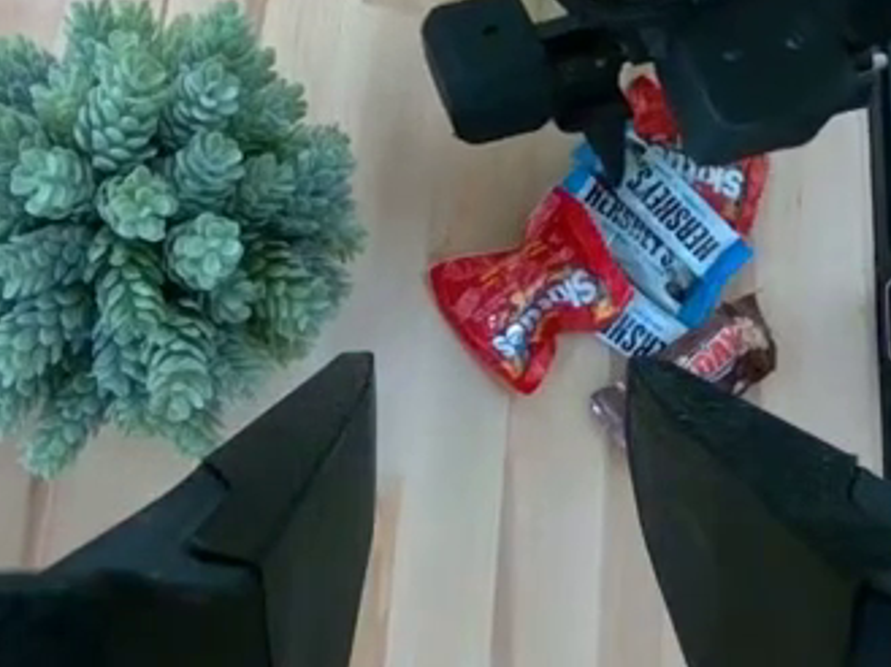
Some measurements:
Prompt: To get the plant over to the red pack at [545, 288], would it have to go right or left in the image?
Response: right

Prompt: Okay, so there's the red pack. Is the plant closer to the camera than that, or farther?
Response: closer

